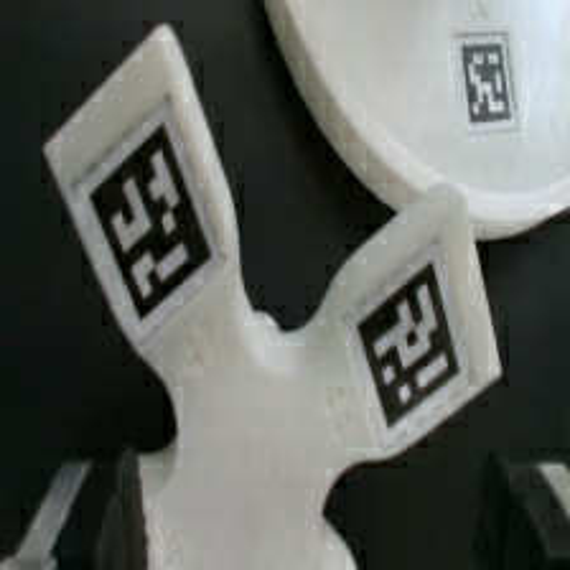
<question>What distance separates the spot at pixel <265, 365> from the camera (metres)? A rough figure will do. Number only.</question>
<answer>0.10</answer>
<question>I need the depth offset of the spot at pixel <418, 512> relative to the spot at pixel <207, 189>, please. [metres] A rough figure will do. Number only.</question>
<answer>0.06</answer>
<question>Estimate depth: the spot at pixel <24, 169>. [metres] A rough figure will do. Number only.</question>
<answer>0.14</answer>
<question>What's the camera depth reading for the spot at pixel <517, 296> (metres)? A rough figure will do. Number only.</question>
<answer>0.17</answer>
